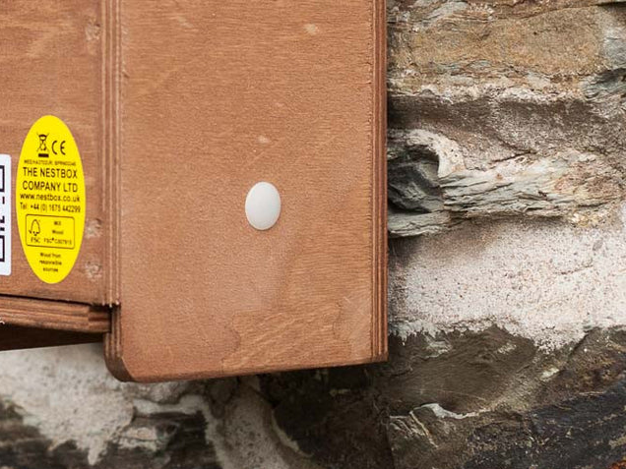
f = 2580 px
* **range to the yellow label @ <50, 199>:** 87.0 cm
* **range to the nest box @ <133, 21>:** 85.9 cm
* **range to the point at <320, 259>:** 92.0 cm
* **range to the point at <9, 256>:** 88.3 cm
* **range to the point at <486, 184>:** 94.5 cm
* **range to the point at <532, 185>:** 93.7 cm
